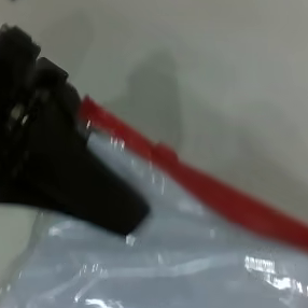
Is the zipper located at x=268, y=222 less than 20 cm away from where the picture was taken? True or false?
False.

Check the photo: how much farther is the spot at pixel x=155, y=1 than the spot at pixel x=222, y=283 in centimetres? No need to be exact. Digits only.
10

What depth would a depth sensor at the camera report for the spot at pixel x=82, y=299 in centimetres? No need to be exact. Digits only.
35

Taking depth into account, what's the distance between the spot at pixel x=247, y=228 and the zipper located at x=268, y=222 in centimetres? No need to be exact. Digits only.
1

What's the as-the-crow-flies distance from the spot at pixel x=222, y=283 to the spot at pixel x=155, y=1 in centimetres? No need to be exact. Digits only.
19

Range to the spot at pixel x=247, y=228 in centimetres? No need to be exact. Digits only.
33

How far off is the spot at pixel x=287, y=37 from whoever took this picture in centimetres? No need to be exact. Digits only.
38

